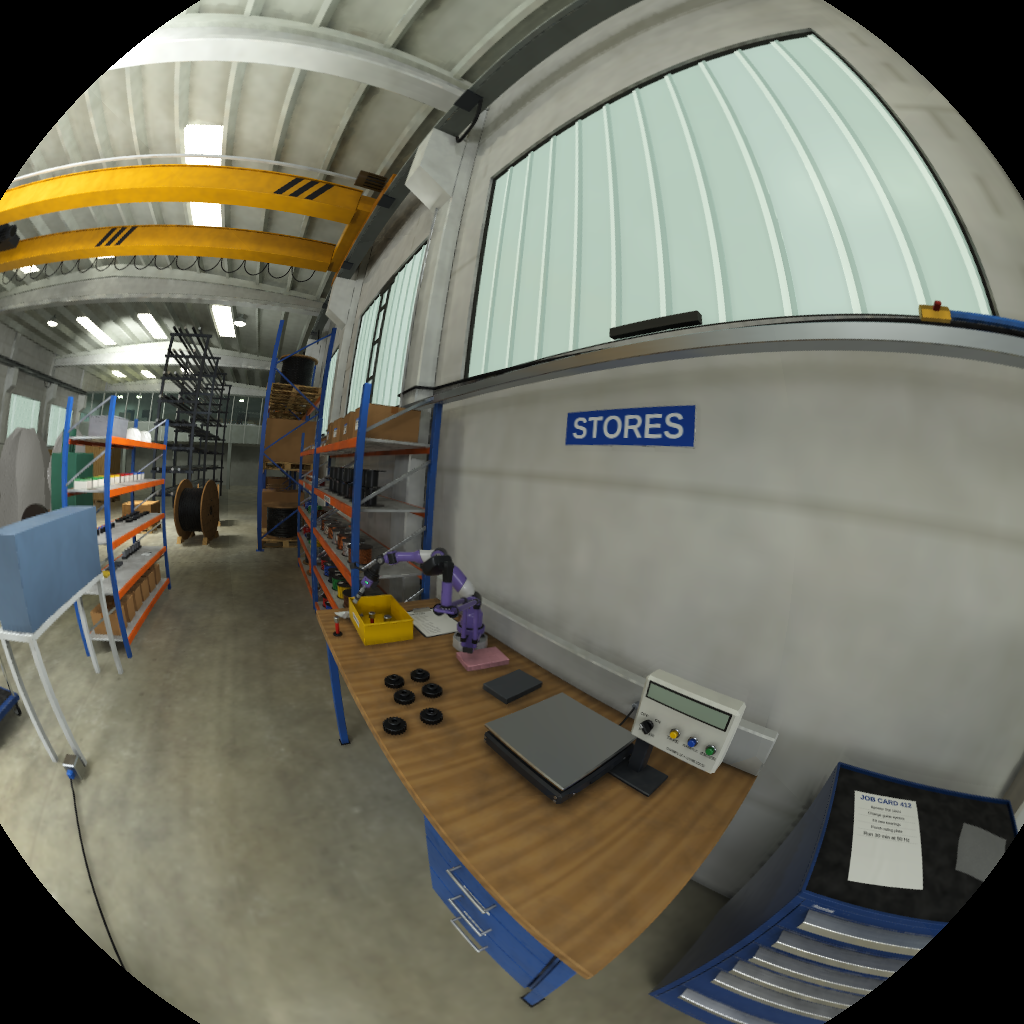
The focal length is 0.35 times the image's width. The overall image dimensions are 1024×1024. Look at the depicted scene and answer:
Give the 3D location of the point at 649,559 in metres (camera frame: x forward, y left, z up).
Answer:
(1.211, -0.487, -0.168)

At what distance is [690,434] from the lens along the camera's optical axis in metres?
1.08

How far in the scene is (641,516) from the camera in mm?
1241

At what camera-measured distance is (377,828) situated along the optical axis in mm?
1115

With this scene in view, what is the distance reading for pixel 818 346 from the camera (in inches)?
23.47

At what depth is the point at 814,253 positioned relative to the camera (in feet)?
2.19

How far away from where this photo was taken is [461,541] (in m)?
2.21

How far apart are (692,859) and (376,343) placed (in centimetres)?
511.0

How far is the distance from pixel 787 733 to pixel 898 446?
2.951 ft

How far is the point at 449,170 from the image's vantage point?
7.204ft

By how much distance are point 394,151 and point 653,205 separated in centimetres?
473.8

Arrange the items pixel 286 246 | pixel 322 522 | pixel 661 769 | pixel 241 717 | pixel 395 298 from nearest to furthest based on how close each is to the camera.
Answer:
pixel 661 769
pixel 241 717
pixel 322 522
pixel 395 298
pixel 286 246

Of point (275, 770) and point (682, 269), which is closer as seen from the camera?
point (682, 269)

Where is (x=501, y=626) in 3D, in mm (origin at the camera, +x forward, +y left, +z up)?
(1535, 46, -504)

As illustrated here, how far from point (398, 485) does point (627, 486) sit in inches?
74.50

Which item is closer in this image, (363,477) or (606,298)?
(606,298)

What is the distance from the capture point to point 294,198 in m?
2.91

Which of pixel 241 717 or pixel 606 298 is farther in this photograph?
pixel 241 717

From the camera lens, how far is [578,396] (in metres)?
1.47

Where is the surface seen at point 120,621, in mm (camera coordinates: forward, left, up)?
(1518, 3059, -855)

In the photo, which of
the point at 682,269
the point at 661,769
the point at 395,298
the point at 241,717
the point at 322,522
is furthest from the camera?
the point at 395,298

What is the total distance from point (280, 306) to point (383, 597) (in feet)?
31.77

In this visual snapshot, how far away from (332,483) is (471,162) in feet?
11.35
